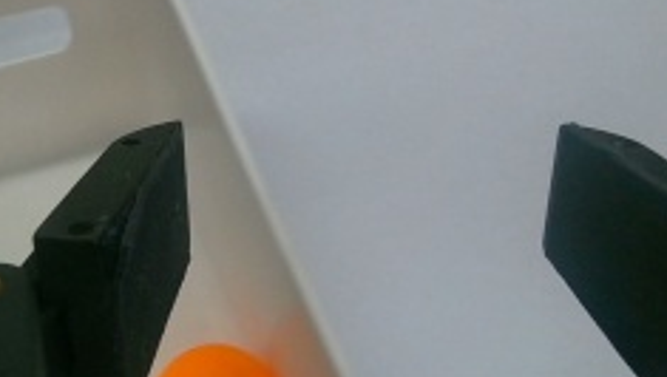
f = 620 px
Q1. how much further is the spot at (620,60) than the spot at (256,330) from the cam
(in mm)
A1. 122 mm

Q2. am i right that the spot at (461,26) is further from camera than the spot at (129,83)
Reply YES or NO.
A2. YES

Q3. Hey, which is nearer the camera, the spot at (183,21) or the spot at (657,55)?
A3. the spot at (183,21)

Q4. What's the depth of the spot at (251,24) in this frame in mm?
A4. 302 mm

